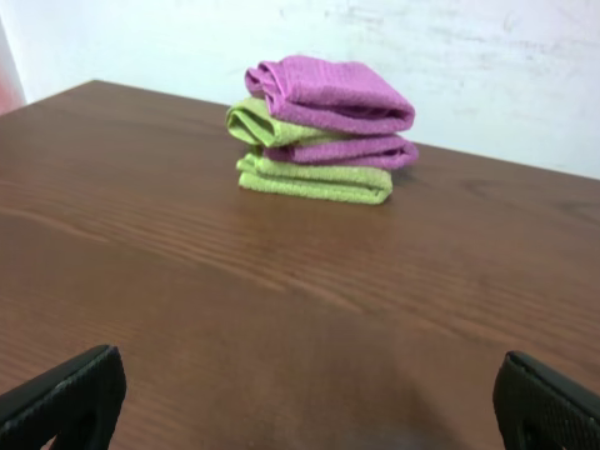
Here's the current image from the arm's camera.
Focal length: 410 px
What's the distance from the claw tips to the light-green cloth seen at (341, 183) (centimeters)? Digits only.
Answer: 34.2
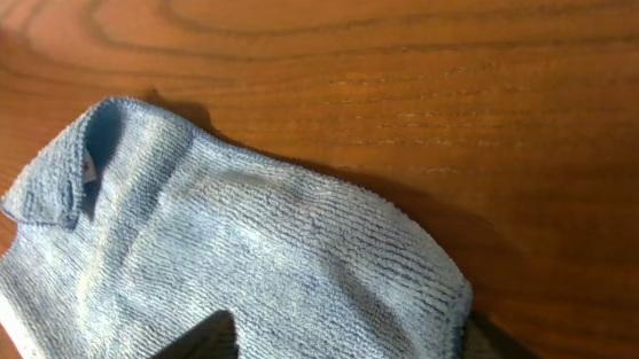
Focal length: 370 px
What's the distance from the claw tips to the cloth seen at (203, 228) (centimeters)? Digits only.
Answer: 8.7
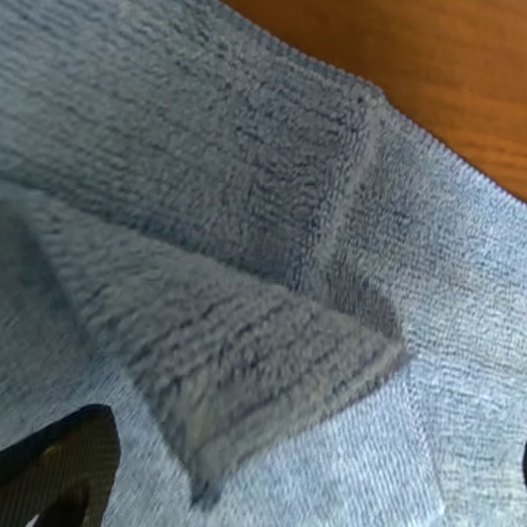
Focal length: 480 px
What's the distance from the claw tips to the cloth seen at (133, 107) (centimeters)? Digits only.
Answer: 8.7
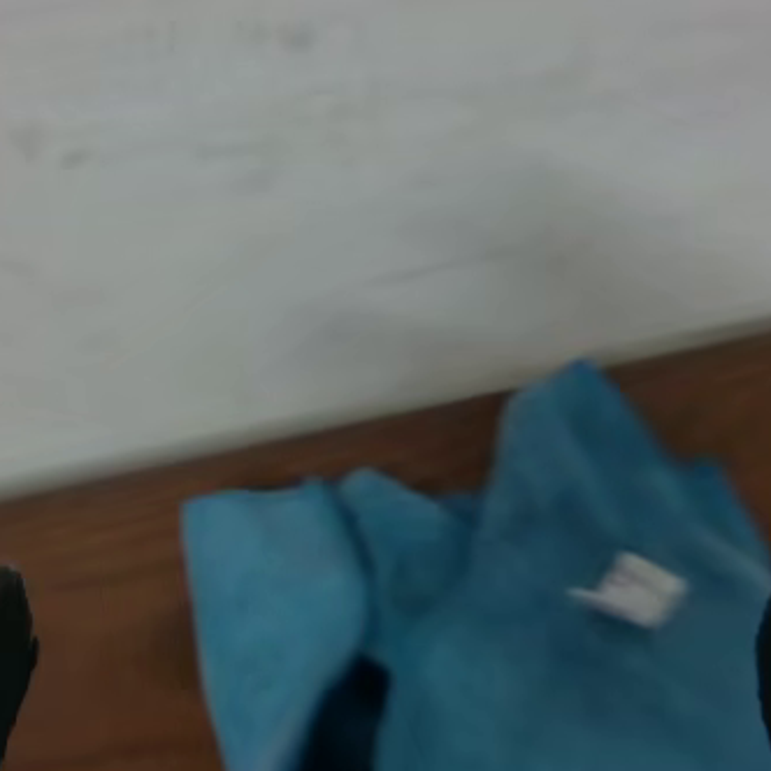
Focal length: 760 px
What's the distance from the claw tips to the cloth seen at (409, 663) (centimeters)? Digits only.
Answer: 15.1
